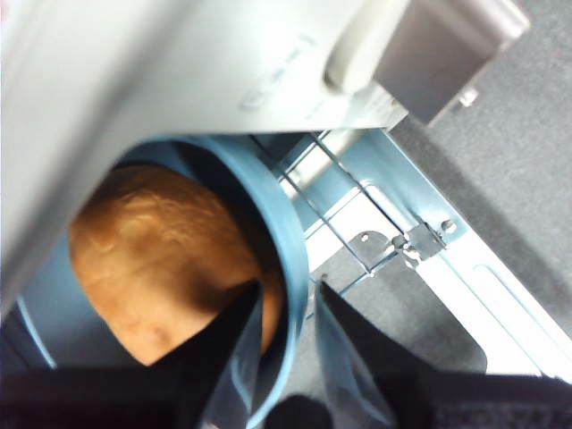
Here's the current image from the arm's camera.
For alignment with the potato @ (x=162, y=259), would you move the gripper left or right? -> Left
